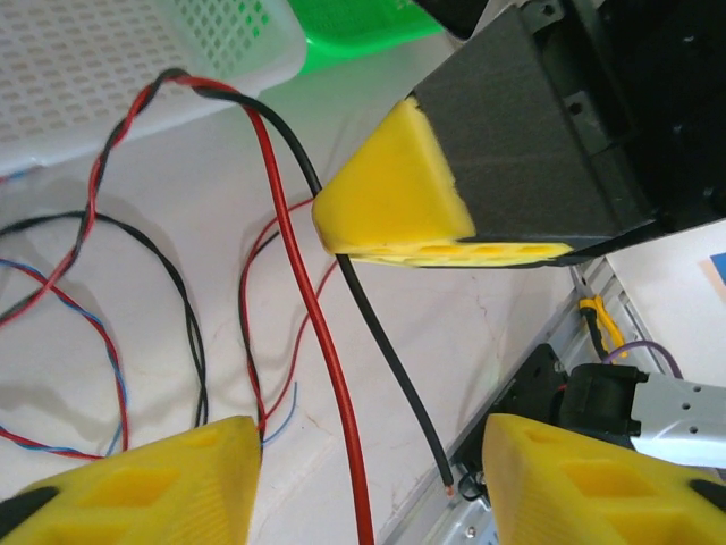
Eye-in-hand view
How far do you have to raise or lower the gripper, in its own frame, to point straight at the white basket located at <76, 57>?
74 millimeters up
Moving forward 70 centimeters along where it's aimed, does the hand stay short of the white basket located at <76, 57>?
No
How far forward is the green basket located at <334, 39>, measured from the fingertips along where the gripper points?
Approximately 333 millimeters
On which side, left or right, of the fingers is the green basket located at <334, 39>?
Left
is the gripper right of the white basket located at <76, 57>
Yes
